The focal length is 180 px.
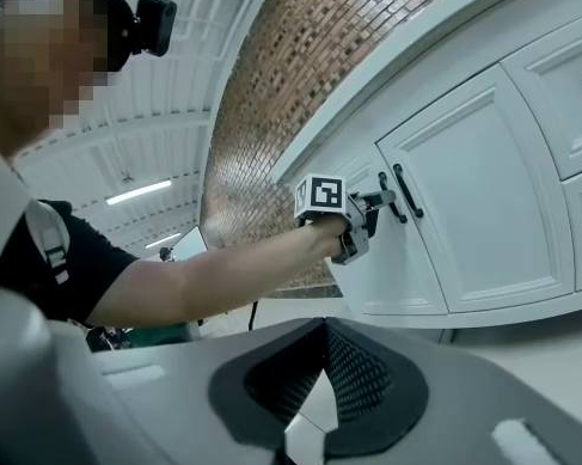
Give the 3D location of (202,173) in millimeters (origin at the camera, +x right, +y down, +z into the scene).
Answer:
(-1768, -1135, 3408)

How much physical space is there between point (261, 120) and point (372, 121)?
1.337 meters

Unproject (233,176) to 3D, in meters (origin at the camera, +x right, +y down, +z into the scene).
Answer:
(-0.720, -0.686, 2.187)

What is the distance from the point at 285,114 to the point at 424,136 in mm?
1132

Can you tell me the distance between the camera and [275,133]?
128.5 centimetres

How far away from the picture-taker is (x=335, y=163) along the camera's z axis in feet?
1.441

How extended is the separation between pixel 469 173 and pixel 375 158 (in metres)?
0.193

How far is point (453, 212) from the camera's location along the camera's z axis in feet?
0.837

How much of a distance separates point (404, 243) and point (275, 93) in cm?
136.1

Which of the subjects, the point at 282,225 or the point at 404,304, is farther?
the point at 282,225

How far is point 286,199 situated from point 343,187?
117.0cm

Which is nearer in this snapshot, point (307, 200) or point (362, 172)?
point (307, 200)

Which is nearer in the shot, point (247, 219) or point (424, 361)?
point (424, 361)

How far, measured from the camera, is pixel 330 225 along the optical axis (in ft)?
0.984

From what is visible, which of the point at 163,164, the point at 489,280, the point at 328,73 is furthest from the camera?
the point at 163,164

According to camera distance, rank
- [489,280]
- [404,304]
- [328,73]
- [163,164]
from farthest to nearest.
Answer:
[163,164] → [328,73] → [404,304] → [489,280]

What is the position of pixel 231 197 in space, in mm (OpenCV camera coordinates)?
(-830, -472, 2474)

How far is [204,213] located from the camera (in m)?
4.230

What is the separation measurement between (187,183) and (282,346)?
438.5cm

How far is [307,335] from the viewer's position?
0.290ft

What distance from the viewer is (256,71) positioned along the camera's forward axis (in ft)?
4.035

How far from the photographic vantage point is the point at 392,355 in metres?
0.059

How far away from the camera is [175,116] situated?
218.4 cm
